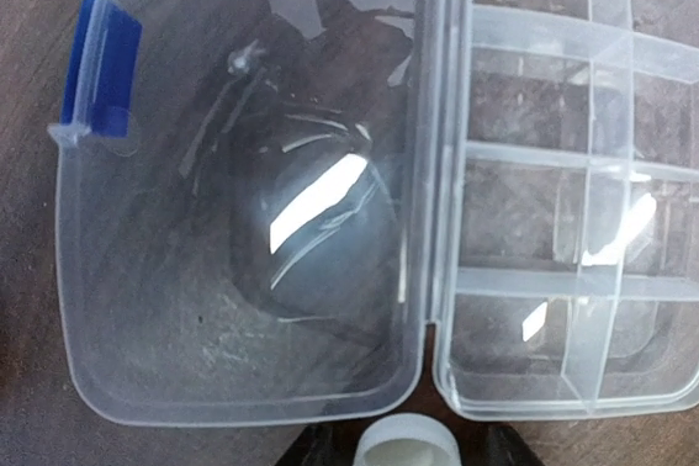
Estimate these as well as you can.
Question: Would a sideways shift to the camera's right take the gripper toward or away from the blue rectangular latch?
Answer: away from

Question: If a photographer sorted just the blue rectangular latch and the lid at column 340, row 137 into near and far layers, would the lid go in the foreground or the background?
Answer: the background

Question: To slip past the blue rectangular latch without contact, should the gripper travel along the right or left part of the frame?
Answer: right

